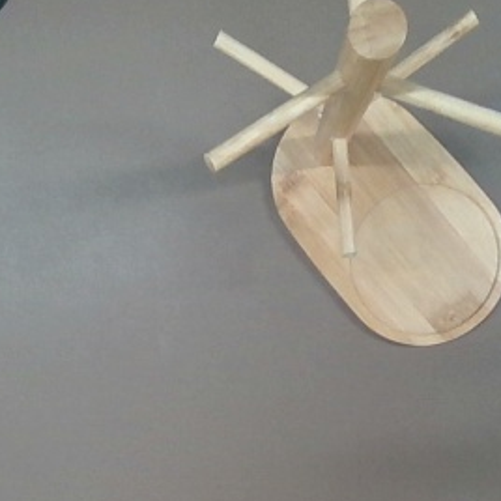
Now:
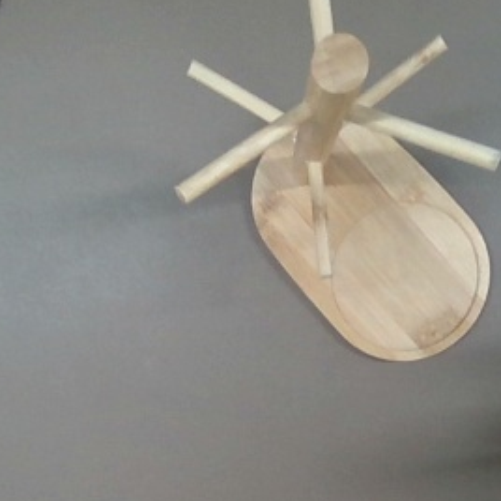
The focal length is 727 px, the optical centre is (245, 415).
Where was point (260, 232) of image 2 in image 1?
[279, 212]
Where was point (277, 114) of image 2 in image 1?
[303, 88]
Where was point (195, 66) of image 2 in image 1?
[222, 37]
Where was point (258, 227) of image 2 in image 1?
[278, 206]
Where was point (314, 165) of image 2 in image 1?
[339, 142]
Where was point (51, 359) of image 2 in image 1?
[65, 336]
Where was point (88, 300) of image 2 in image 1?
[104, 276]
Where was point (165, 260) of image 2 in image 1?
[182, 238]
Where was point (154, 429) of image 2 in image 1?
[167, 408]
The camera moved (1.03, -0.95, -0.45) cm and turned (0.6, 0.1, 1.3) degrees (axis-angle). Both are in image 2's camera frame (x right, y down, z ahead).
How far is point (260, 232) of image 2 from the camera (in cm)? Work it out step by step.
In image 1: (279, 212)
Lens distortion: small
Corrected for the turn = (279, 212) rotated by (-0.6, -0.1, -1.3) degrees = (273, 219)
Shift in x = 273 - 260 = 13 px
Pixels from centre = 273 - 245 = 28 px
Depth = (focal length * move right - pixels from centre * move ahead) / shift = (727 * 1.03 - 28 * (-0.45)) / 13 = (748.81 - (-12.6)) / 13 = 761.41 / 13 = 58.6 cm
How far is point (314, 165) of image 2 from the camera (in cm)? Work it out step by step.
In image 1: (339, 142)
Lens distortion: small
Corrected for the turn = (339, 142) rotated by (-0.6, -0.1, -1.3) degrees = (331, 149)
Shift in x = 331 - 314 = 17 px
Pixels from centre = 331 - 245 = 86 px
Depth = (focal length * move right - pixels from centre * move ahead) / shift = (727 * 1.03 - 86 * (-0.45)) / 17 = (748.81 - (-38.7)) / 17 = 787.51 / 17 = 46.3 cm
